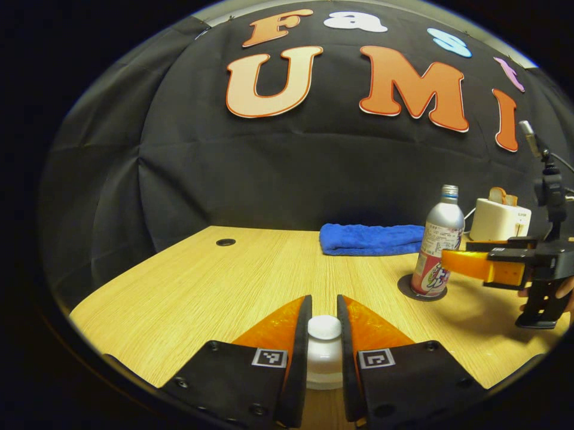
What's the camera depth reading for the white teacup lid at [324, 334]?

That's 9.0cm.

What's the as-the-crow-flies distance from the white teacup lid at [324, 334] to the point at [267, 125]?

It's about 56.6cm.

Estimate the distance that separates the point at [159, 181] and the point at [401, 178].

That's roughly 80.1cm.

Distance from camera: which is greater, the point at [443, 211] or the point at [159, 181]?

The point at [159, 181] is deeper.

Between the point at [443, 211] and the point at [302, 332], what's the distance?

It's about 25.0cm.

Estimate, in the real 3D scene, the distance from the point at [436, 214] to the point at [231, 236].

Straight line: 53.8cm.

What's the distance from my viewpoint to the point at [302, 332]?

9.0cm from the camera.

